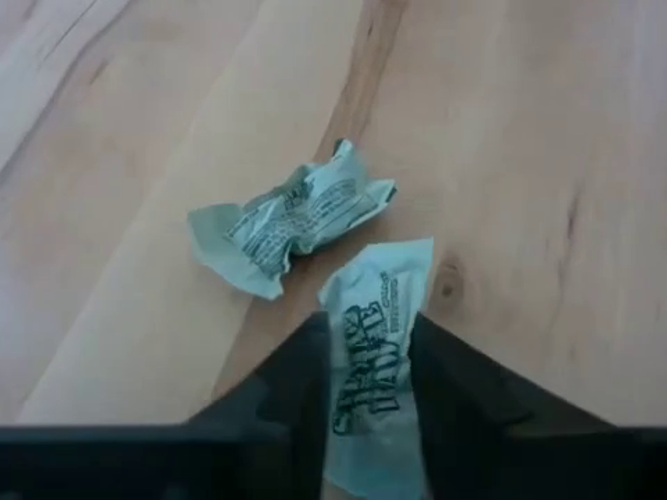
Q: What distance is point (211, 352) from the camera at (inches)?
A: 4.4 in
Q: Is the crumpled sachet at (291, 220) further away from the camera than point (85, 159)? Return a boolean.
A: False
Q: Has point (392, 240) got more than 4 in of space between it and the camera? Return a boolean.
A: True
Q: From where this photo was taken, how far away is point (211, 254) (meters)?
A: 0.109 m
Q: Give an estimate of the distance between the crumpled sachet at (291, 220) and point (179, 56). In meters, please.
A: 0.086 m
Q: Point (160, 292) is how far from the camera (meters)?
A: 0.119 m
